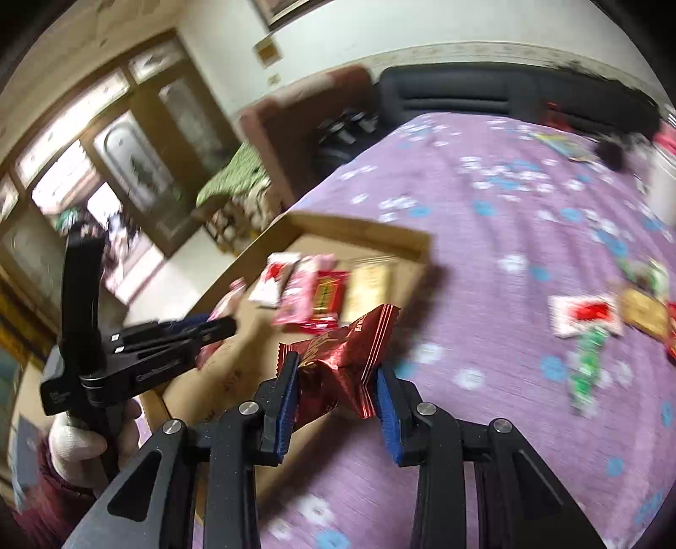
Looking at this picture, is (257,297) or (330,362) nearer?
(330,362)

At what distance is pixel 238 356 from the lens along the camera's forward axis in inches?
9.75

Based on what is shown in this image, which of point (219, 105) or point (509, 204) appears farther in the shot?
point (219, 105)

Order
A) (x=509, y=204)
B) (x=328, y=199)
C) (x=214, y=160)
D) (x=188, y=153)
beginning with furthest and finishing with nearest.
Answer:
(x=214, y=160) → (x=188, y=153) → (x=328, y=199) → (x=509, y=204)

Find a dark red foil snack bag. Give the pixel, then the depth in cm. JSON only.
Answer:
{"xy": [347, 359], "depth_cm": 10.8}

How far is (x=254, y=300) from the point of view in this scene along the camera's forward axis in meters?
0.271

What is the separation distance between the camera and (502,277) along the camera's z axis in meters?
0.201

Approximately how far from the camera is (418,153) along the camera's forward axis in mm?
395

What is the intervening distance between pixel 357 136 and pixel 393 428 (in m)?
1.431

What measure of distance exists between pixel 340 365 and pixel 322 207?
12.11 inches

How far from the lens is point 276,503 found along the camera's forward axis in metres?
0.146

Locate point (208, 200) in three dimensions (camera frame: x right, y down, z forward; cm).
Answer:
(-96.9, -70.2, 174.1)

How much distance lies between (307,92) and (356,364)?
1479 mm

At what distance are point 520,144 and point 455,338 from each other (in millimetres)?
415

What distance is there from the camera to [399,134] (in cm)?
47.2

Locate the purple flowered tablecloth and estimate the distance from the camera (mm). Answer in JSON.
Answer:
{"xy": [507, 237], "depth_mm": 223}

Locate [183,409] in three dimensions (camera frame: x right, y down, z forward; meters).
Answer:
(-0.164, 0.128, 0.228)

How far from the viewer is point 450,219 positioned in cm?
27.0

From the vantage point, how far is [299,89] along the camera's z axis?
1.065 m
